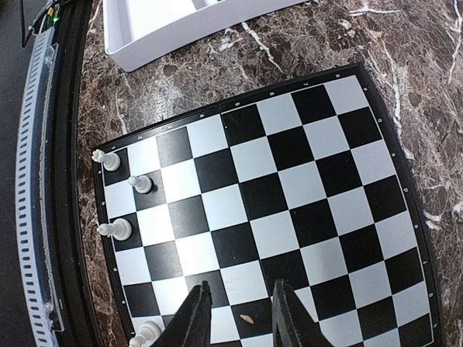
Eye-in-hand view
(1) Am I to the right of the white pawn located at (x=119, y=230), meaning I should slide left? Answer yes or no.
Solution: yes
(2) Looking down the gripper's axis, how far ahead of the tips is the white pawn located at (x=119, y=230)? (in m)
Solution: Around 0.100 m forward.
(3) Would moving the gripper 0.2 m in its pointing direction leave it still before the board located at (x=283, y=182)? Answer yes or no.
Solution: no
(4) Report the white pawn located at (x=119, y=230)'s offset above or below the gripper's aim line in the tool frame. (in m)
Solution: Move 0.056 m down.
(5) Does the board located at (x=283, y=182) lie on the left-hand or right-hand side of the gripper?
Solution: Right, that's it.
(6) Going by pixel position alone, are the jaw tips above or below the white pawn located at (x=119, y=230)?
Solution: In the picture, the jaw tips are below the white pawn located at (x=119, y=230).
